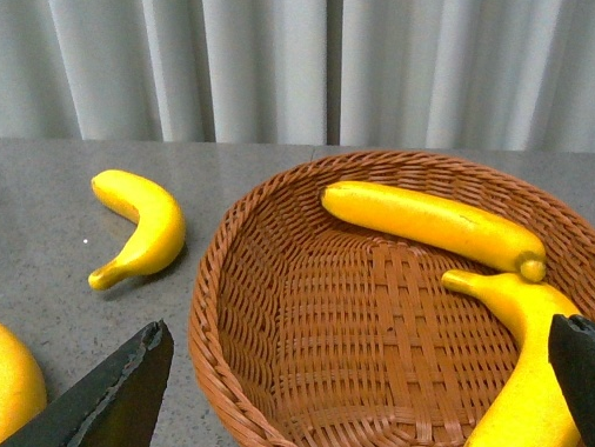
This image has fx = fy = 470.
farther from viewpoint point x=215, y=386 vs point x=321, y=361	Point x=321, y=361
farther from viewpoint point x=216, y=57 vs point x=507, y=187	Point x=216, y=57
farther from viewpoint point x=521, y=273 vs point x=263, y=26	Point x=263, y=26
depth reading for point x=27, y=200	50.6cm
